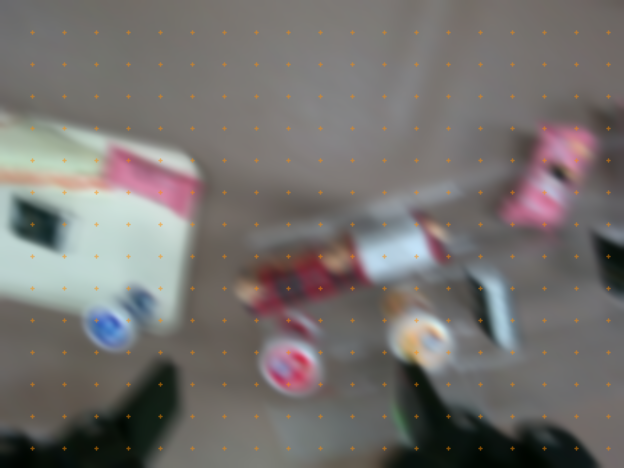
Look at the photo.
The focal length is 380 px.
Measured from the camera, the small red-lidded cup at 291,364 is 378 mm away.
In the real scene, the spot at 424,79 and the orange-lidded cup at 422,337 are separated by 321 mm, point to point.
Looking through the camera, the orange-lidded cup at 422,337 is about 365 mm away.
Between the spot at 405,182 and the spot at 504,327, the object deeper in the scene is the spot at 405,182.
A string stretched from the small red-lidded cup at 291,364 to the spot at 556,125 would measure 444 mm.
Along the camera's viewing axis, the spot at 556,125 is 481 mm out.
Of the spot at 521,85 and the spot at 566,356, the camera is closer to the spot at 521,85.
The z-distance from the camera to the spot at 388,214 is 509 mm.
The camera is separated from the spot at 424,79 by 477 mm.
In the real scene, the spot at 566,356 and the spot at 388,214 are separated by 342 mm, point to point.
